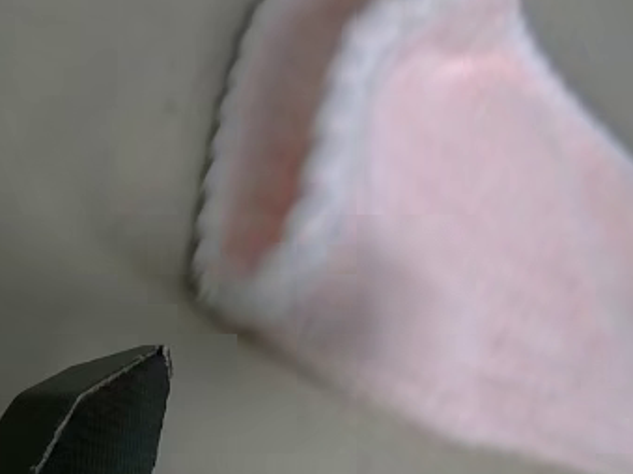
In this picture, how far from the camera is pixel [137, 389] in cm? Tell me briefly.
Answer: Seen from the camera, pixel [137, 389] lies at a depth of 8.8 centimetres.
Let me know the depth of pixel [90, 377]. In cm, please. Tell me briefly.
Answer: Pixel [90, 377] lies at roughly 8.1 centimetres from the camera.
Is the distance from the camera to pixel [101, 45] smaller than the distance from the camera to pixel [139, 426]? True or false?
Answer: false
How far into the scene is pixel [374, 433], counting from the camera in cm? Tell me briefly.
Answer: The camera is separated from pixel [374, 433] by 15.4 centimetres.
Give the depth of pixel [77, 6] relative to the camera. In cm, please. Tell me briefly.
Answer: From where the picture was taken, pixel [77, 6] is about 13.6 centimetres away.
